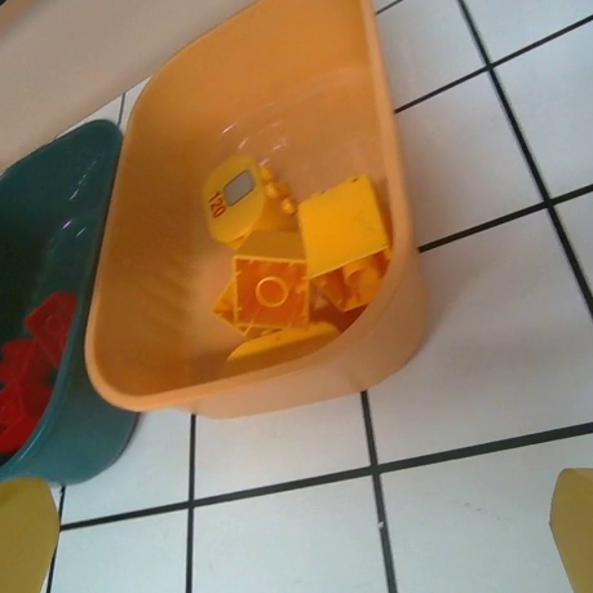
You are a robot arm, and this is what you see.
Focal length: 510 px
To get the tool pointing straight at the orange tray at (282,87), which way do I go and by how much? A rough figure will do.
Answer: 0.01 m to the left / 0.06 m up
The teal container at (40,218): left or right of the hand?
Answer: left
What advance is still needed to bring the fingertips level with the orange tray? A rough figure will do.
Answer: roughly 0.30 m
How far in front of the end effector tip, along its axis, is the teal container? A rough figure will do.
Answer: roughly 0.34 m
